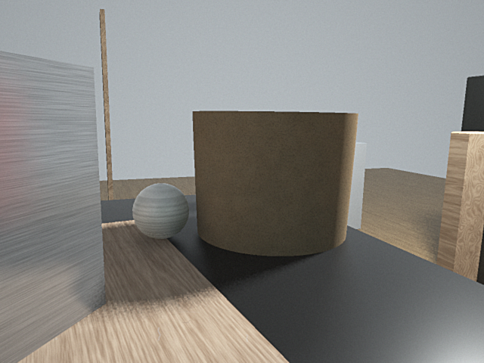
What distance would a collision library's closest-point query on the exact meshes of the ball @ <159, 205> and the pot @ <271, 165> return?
about 1.1 centimeters

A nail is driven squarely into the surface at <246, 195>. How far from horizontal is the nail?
about 2°

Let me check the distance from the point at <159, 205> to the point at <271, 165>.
about 13.5 centimeters

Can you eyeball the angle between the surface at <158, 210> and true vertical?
about 15°

